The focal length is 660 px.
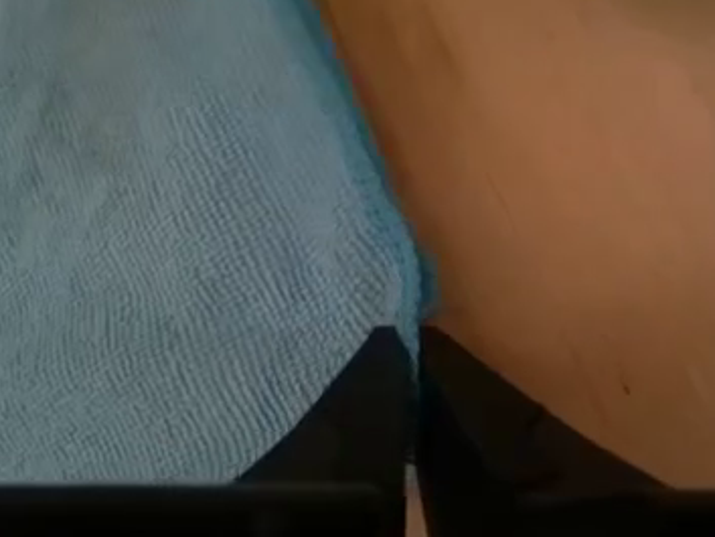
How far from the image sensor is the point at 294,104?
0.432 ft

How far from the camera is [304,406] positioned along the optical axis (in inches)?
4.84

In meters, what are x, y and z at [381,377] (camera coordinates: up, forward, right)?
(-0.014, 0.085, 0.003)

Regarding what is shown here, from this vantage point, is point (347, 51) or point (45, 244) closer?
point (347, 51)

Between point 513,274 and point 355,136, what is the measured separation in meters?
0.040

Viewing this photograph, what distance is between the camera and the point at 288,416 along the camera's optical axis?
12.4 cm

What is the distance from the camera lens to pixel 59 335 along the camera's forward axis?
5.91 inches

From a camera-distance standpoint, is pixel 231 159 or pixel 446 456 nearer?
pixel 446 456

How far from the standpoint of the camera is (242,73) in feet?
0.453

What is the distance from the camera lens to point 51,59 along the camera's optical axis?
0.531ft

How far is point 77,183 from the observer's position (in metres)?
0.153

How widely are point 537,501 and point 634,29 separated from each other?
0.279 feet

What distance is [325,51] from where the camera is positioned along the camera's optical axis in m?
0.131

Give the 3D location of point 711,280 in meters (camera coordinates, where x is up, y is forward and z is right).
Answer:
(-0.002, 0.099, 0.054)

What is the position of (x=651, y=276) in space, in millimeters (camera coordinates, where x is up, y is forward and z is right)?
(-1, 103, 46)

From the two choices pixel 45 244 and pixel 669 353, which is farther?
pixel 45 244

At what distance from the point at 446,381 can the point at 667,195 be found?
5.0 cm

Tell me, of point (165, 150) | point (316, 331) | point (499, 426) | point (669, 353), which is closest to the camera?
point (499, 426)

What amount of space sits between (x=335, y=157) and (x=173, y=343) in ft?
0.169

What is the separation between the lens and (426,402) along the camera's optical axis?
0.285 ft

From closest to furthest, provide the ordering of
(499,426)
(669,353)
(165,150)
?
(499,426) < (669,353) < (165,150)

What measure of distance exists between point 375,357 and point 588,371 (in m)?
0.037

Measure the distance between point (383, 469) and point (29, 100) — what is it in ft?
0.477
